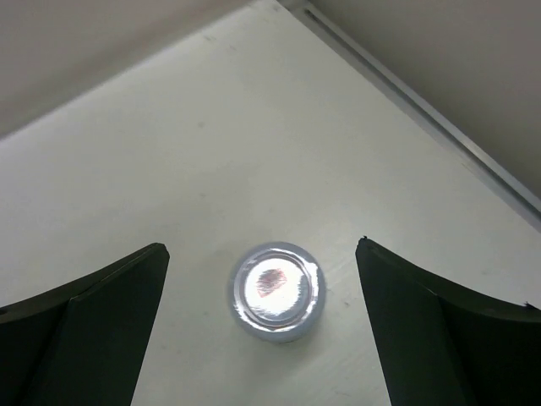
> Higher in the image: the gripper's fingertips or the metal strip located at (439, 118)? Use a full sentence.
In the image, the metal strip located at (439, 118) appears higher than the gripper's fingertips.
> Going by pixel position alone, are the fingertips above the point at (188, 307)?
Yes.
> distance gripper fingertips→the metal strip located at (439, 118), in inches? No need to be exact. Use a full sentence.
Measured from the fingertips, the metal strip located at (439, 118) is 12 in away.
